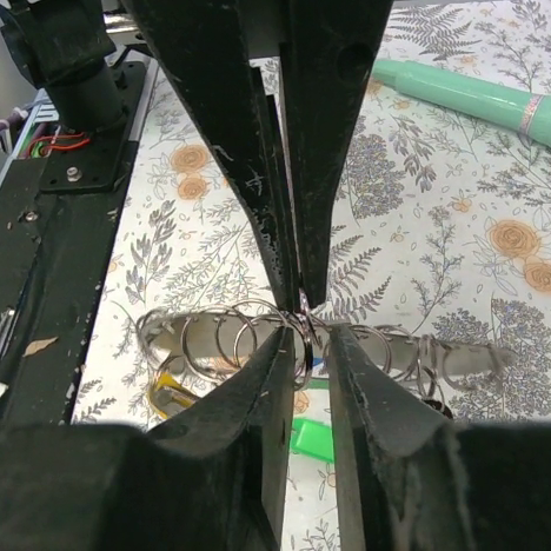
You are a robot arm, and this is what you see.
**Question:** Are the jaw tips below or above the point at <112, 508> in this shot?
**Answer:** In the shot, the jaw tips are above the point at <112, 508>.

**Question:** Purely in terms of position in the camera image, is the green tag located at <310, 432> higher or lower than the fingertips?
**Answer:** In the camera image, the green tag located at <310, 432> appears lower than the fingertips.

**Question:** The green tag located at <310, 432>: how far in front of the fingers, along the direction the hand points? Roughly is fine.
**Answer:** About 0.05 metres, forward only.

